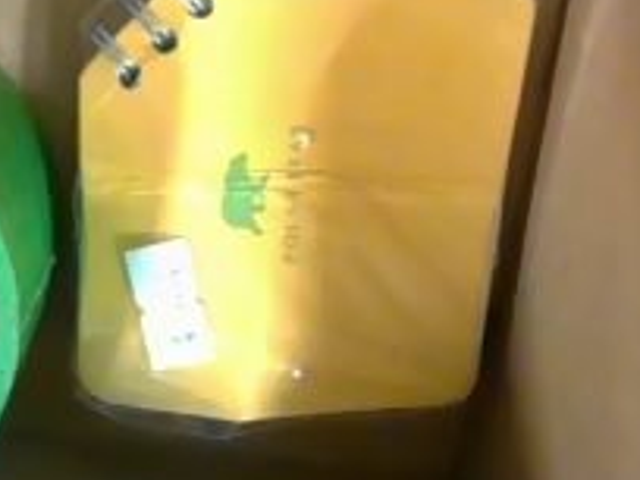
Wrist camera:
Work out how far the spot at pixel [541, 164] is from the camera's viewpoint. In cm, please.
approximately 20.0 centimetres
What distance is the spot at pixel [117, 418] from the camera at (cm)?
approximately 21.8 centimetres
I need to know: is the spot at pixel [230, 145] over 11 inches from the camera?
no
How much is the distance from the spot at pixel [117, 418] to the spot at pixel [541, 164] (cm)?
approximately 10.2 centimetres
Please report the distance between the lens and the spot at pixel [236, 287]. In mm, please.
approximately 179 millimetres
